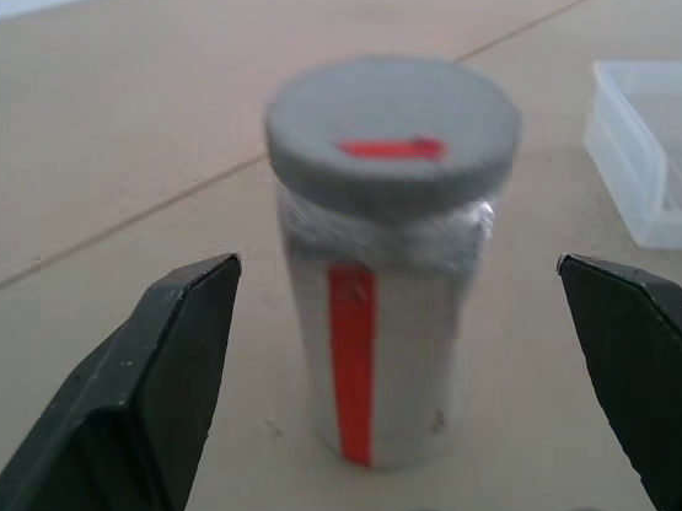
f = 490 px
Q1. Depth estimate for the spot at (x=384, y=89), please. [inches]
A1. 3.6 inches.

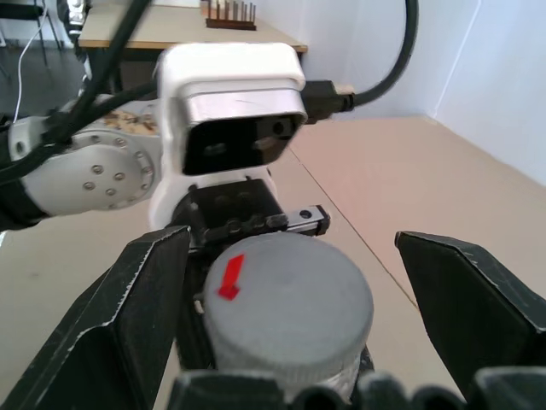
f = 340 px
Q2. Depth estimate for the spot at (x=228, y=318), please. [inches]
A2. 3.3 inches.

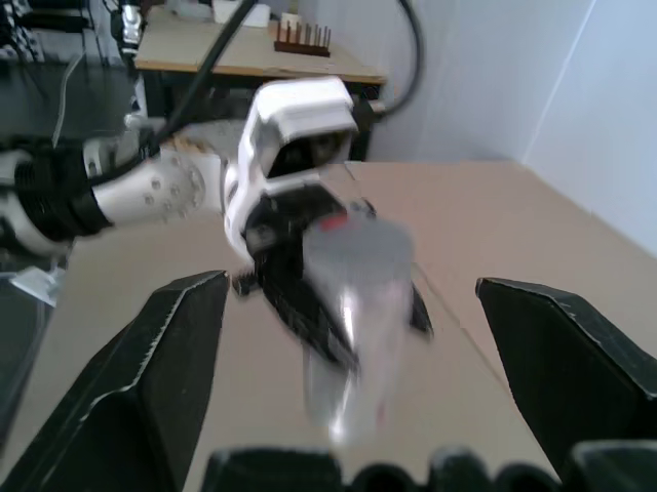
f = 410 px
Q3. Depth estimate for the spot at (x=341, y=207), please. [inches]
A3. 8.1 inches.

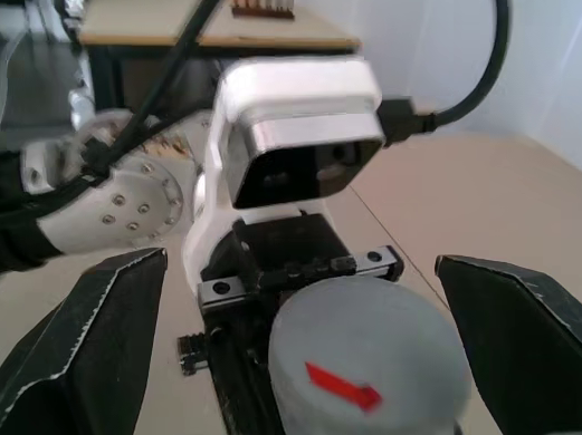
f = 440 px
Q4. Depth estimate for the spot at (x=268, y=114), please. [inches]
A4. 4.3 inches.

